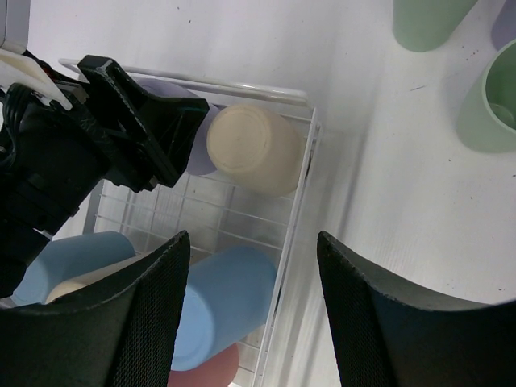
Question: what's the forward distance to the mouth-up green cup seen at 486,124 from the fingertips along the gripper's axis
In centimetres, please. Tell me briefly.
Answer: It's 11.6 centimeters.

Question: left or right of the gripper, the blue cup seen at 230,285? Tell me briefly.
Answer: Left, as far as I can tell.

Question: What's the spacing between the jaw tips and the beige cup seen at 255,145? In centimetres, please. Tell me briefly.
Answer: 9.4 centimeters from the fingertips.

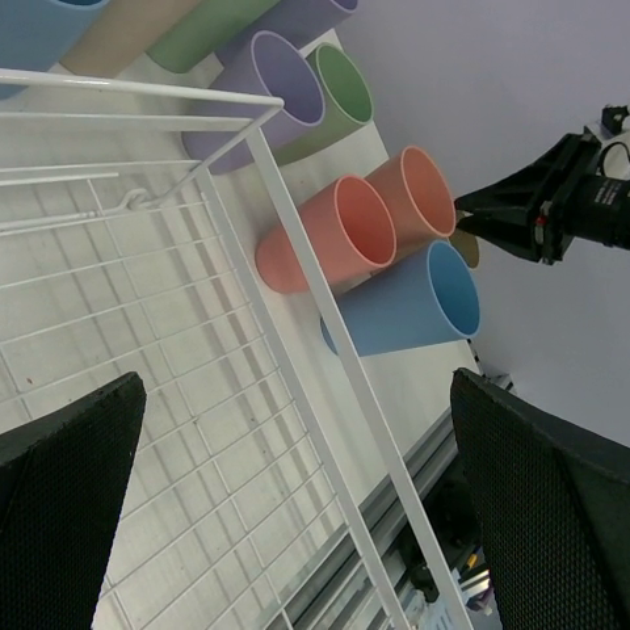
Question: what's the forward distance to the blue cup seen at 420,302 from the fingertips along the gripper's axis
In centimetres, please. Tell me briefly.
Answer: It's 18.8 centimeters.

Question: left or right of the gripper, the pink cup seen at 336,219? Tell me briefly.
Answer: Right, as far as I can tell.

Question: What's the spacing between the jaw tips and the purple cup seen at 301,20? In centimetres, please. Tell me briefly.
Answer: 40.7 centimeters from the fingertips.

